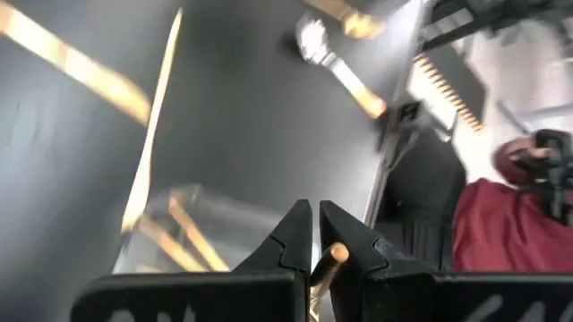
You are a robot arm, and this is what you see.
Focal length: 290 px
Input: Depth estimate for the point at 540,274, please. Answer in centimetres. Leave out the unit.
Output: 3.5
Input: What depth does the camera see the point at 147,225 at? Answer in centimetres. Leave out the unit.
Output: 27.5
Input: Of the two, the slim gold utensil seen at 330,256 and the point at 77,90, which is closest to the camera?
Output: slim gold utensil seen at 330,256
Input: From where the camera sits, does the point at 372,119 lie nearer than the point at 312,217?
Output: No
Input: Relative to the camera, is the point at 104,46 farther off than the point at 277,21?
Output: No
Input: If you stretched a string from the point at 372,119 straight to the slim gold utensil seen at 330,256, how long would it be? Answer in centimetres. Leave out the unit.
Output: 43.1
Input: Length of the straight line joining the point at 147,225 and the point at 104,46? Answer in centimetres. Leave out the unit.
Output: 17.3
